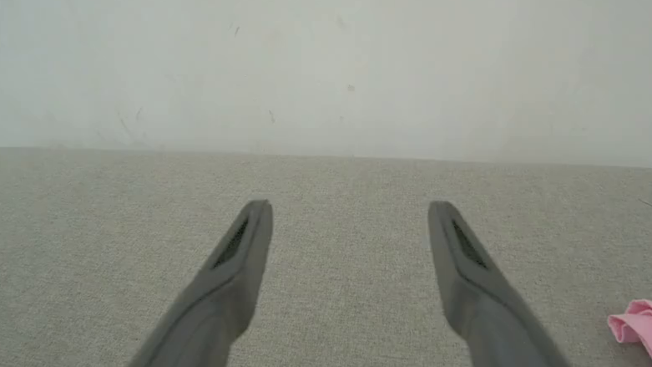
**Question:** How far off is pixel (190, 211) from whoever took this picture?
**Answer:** That's 406 mm.

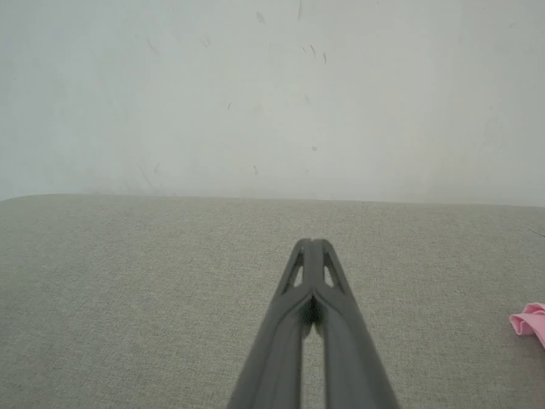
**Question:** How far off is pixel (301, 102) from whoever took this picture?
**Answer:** That's 524 mm.

